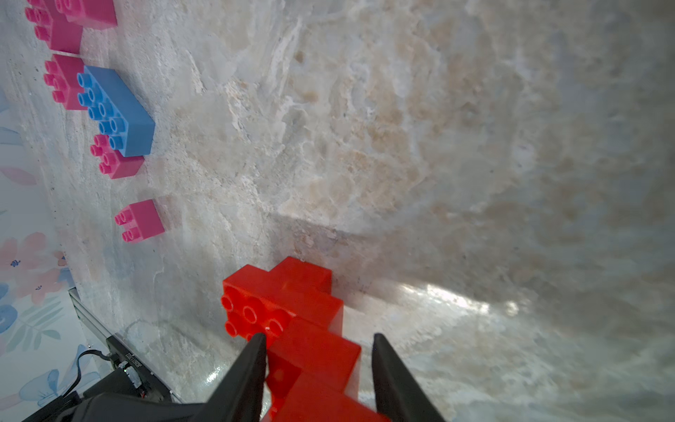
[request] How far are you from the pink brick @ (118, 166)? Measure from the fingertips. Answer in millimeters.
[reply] 219 millimeters.
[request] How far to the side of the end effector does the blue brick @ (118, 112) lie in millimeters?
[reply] 152 millimeters left.
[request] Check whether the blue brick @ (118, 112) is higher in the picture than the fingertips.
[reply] Yes.
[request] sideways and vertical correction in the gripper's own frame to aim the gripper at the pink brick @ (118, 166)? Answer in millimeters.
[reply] 174 millimeters left / 31 millimeters up.
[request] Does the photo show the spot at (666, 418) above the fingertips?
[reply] No.
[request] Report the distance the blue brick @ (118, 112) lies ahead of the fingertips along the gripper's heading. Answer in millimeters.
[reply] 122 millimeters.
